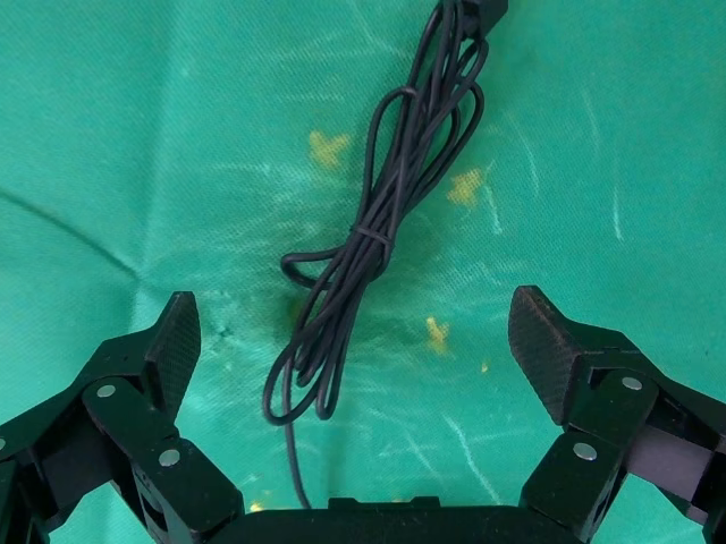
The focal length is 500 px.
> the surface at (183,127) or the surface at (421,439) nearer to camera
the surface at (183,127)
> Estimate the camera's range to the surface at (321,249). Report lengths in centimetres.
18.2 centimetres or so.
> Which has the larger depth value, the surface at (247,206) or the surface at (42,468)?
The farther one is the surface at (247,206).
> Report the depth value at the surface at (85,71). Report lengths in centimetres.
14.8 centimetres or so.
